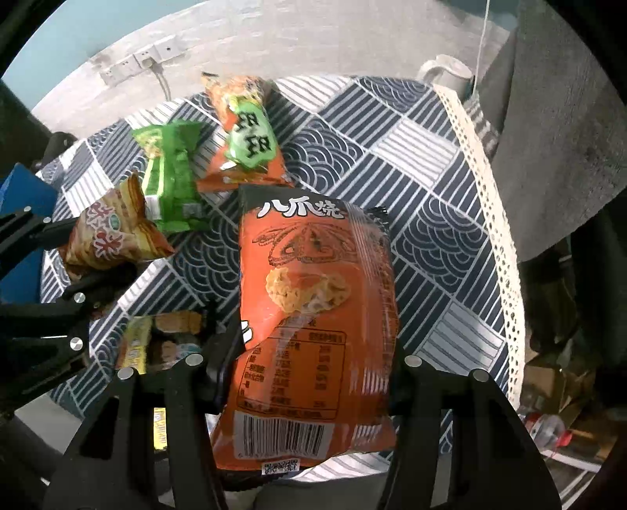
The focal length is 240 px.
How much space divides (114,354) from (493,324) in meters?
0.365

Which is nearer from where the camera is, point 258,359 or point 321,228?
point 258,359

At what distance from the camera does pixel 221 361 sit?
74mm

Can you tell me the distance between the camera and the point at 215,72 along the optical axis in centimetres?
59.3

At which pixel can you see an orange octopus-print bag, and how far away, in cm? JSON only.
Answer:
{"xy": [313, 305], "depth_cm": 8.2}

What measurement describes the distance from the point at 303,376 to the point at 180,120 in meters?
0.298

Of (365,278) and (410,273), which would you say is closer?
(365,278)

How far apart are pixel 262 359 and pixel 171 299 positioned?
16.7 centimetres

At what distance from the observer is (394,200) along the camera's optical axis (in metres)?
0.208

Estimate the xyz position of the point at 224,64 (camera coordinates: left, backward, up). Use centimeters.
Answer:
(25.2, -56.6, 60.3)

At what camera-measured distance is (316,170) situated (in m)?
0.221

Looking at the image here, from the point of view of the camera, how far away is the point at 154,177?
174mm

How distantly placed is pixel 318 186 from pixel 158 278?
177 mm

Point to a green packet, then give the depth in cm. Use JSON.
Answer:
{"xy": [172, 184], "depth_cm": 18.3}

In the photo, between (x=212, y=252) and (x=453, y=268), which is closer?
(x=453, y=268)

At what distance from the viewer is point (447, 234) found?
19.0cm

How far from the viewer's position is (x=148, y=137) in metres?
0.174

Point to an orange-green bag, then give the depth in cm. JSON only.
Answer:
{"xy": [246, 146], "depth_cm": 17.5}

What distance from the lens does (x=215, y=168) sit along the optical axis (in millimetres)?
179

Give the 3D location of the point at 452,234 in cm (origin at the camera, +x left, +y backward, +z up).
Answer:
(-13.3, -18.9, 1.8)
